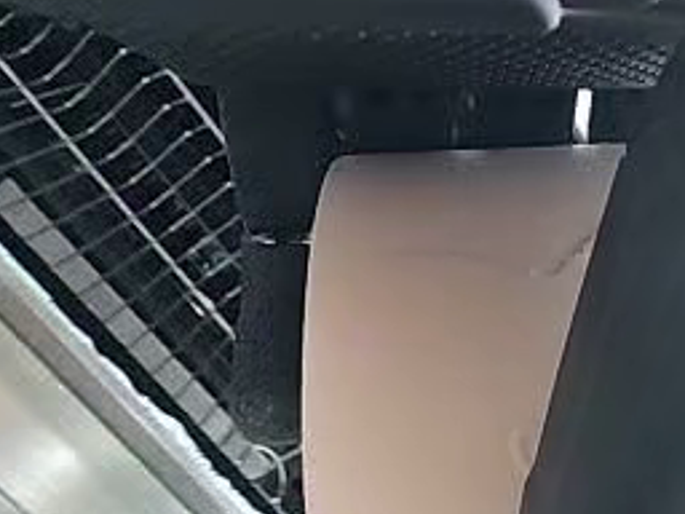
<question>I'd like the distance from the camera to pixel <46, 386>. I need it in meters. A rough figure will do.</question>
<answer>I'd say 0.31 m.</answer>
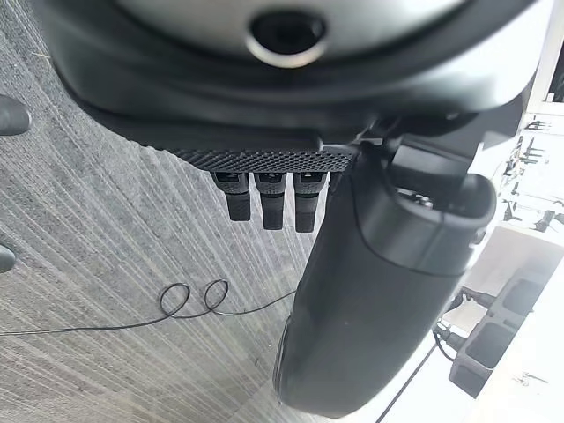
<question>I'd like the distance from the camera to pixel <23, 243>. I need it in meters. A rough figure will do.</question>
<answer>I'd say 0.56 m.</answer>
